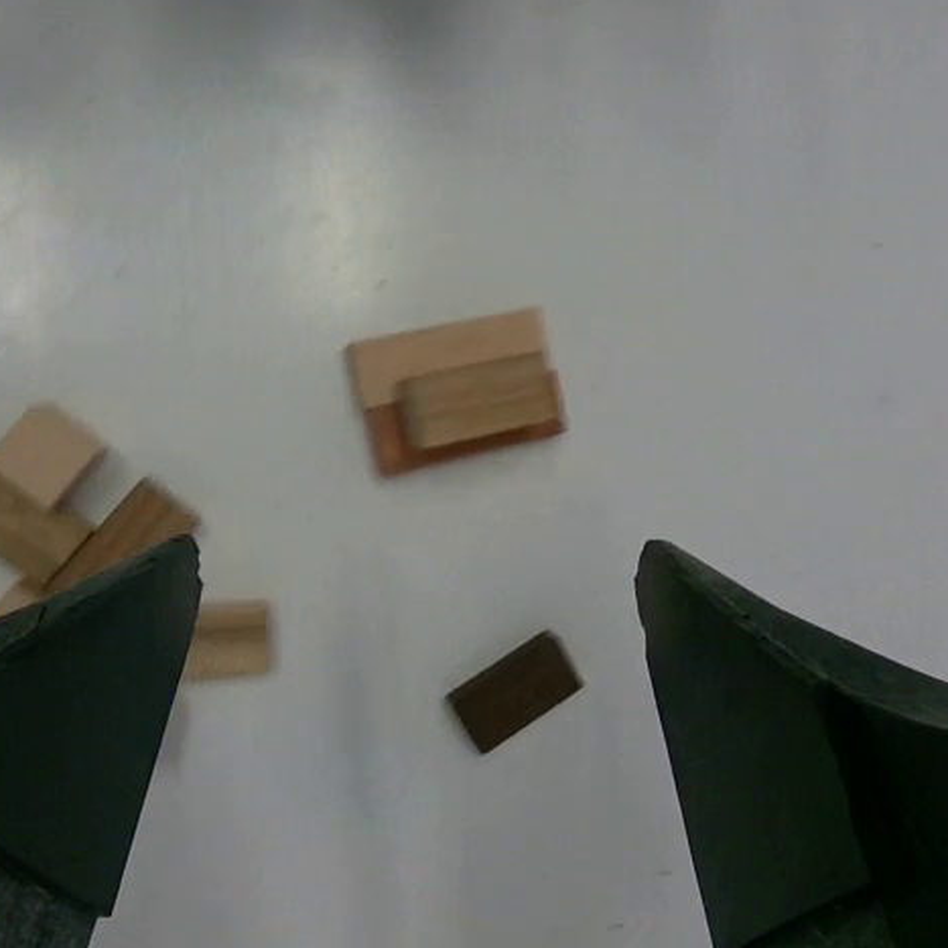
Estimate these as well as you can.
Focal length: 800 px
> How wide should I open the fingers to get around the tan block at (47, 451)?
3.3 centimetres
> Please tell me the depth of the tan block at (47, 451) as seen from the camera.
31.2 centimetres
